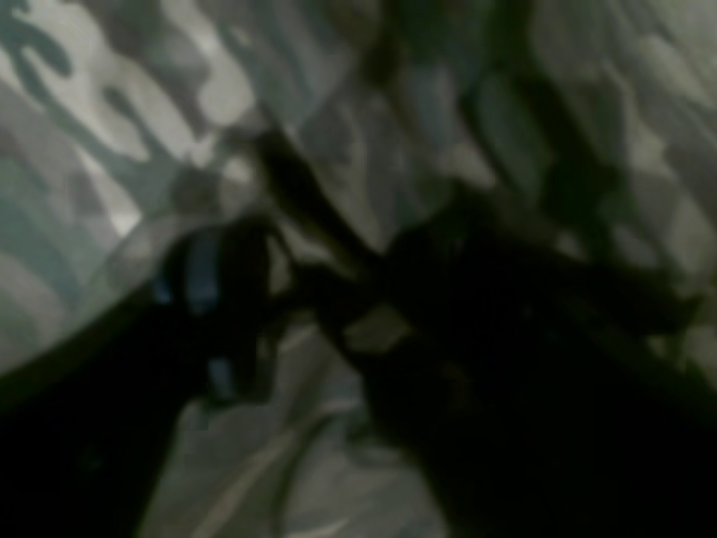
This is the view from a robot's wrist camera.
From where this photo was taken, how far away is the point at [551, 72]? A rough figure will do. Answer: It's roughly 10 cm from the lens.
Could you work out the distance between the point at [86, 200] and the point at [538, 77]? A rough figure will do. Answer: approx 12 cm
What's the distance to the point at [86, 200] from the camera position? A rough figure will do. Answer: About 11 cm from the camera.
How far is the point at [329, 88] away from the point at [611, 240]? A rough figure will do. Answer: It's about 8 cm.
